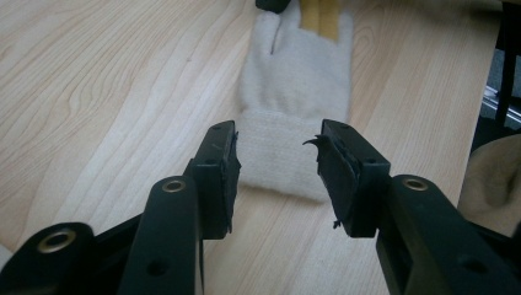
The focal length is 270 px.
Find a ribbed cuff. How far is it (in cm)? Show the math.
Pixel: (279, 153)
Edge pixels: (277, 189), (289, 117)
Size in pixels = √((289 − 277)² + (189 − 117)²) = 73 px
Actual size ≈ 5.0 cm
Depth = focal length × actual size / size in pixels = 270 × 5.0 / 73 = 18.5 cm
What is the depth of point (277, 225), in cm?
17.2
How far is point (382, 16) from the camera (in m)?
0.268
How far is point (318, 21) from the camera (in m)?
0.232
